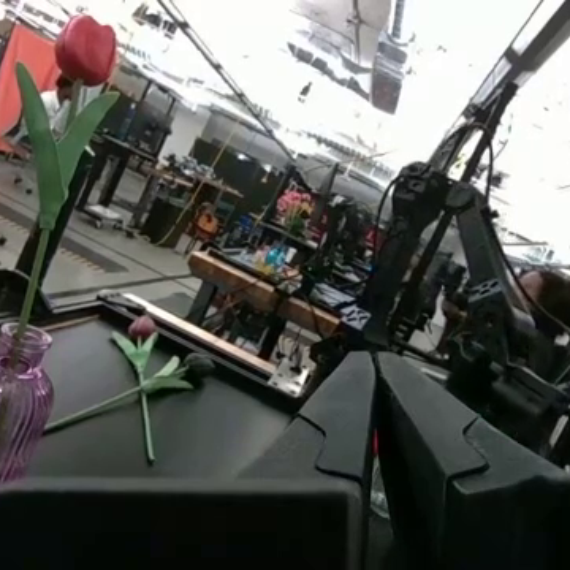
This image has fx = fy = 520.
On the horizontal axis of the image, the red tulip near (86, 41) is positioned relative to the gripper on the left.
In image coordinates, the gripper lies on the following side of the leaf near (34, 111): right.
